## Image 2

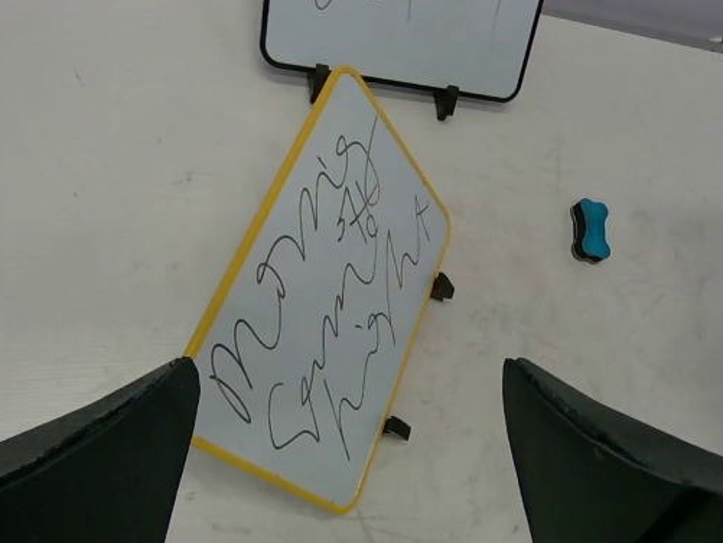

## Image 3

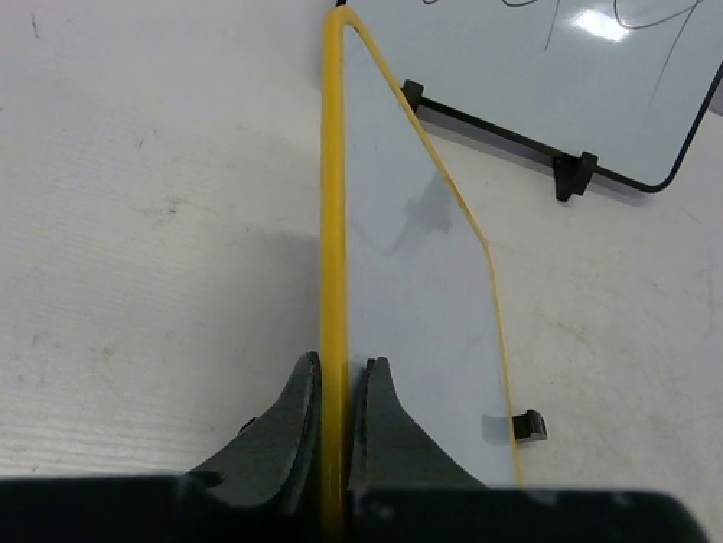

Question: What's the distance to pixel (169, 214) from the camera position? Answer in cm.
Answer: Along the camera's viewing axis, pixel (169, 214) is 31.2 centimetres out.

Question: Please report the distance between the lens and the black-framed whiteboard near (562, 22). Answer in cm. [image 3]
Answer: The estimated depth of the black-framed whiteboard near (562, 22) from the camera is 39.7 centimetres.

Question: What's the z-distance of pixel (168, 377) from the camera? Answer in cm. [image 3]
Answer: Judging by eye, pixel (168, 377) is 27.5 centimetres from the camera.

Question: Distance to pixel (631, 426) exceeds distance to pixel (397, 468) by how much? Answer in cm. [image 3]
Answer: Pixel (631, 426) is farther from the camera than pixel (397, 468) by 29.5 centimetres.

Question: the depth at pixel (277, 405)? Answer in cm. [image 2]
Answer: Pixel (277, 405) is at a depth of 38.2 centimetres.

